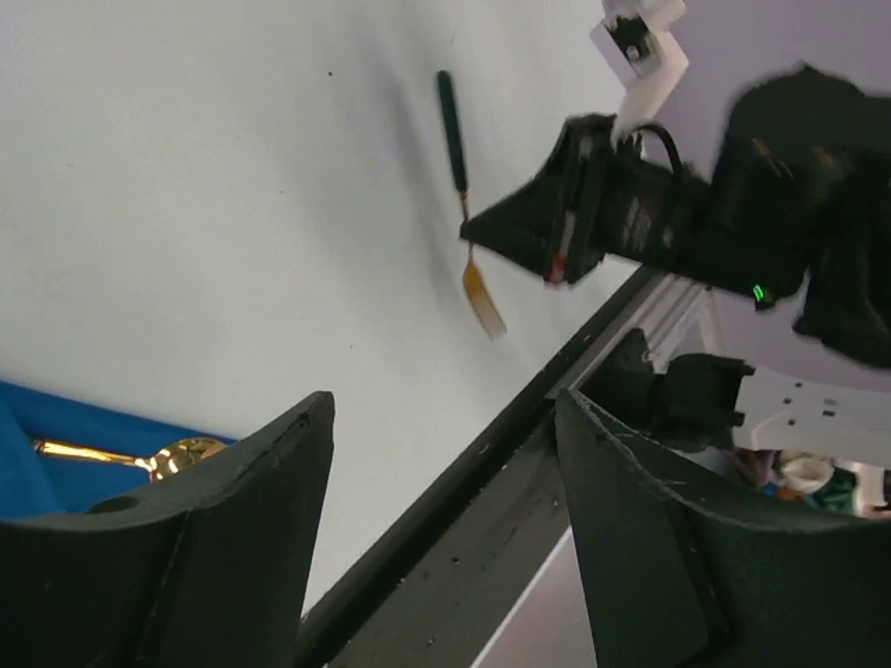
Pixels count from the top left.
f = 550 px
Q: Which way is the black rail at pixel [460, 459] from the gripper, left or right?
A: Right
